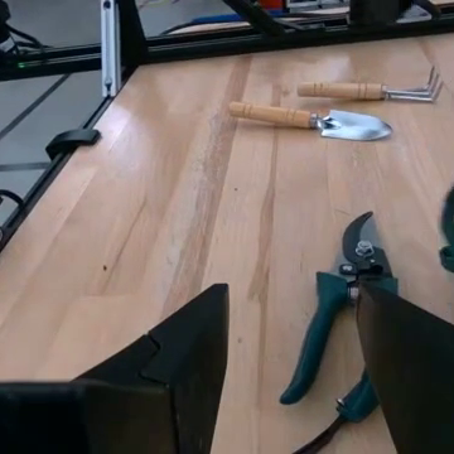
<question>Which direction and how far sideways to align the fingertips with the fork at pixel column 370, row 88? Tell me briefly.</question>
<answer>0.117 m right to line up with the fork at pixel column 370, row 88.</answer>
<question>How far does the camera sit from the fork at pixel column 370, row 88? Tell me briefly.</question>
<answer>It's about 0.452 m away.</answer>
<question>To aim at the fork at pixel column 370, row 88, must I shift up or down in what my camera sees? Tell me briefly.</question>
<answer>The answer is up.</answer>
